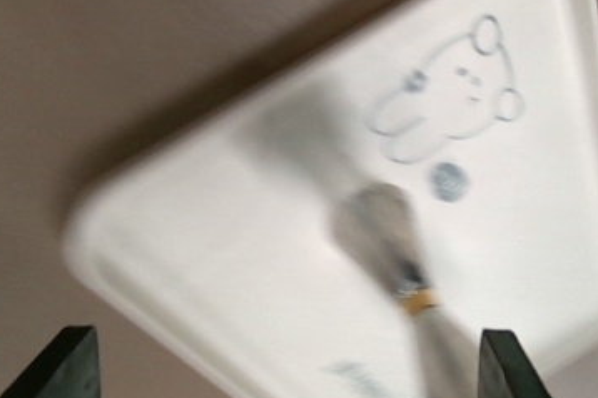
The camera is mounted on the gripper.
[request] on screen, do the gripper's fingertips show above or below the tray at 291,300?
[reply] below
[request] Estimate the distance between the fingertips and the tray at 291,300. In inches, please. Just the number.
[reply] 5.7
